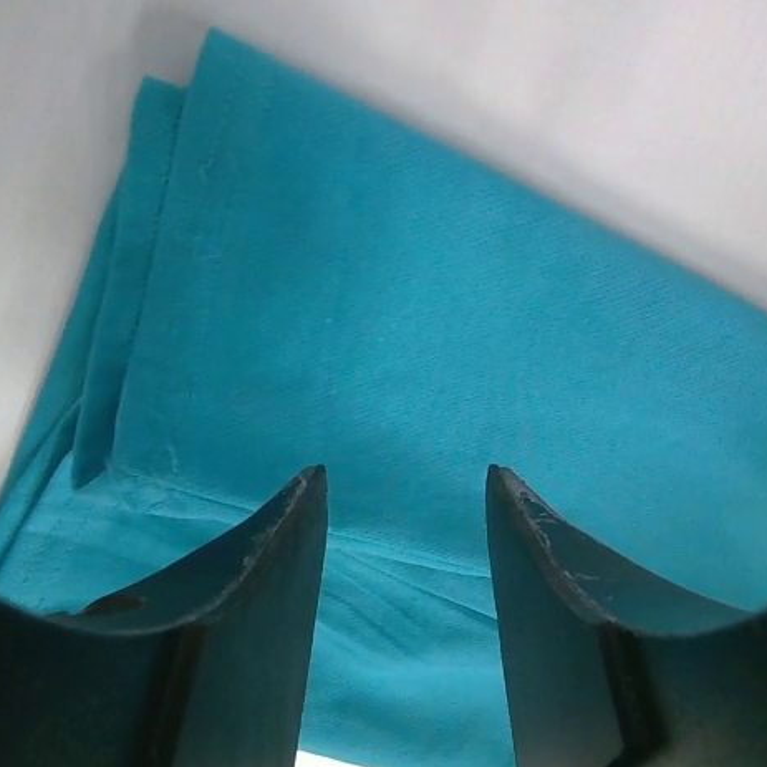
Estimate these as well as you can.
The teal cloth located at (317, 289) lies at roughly 18.3 cm from the camera.
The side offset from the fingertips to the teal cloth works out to 2.4 cm left.
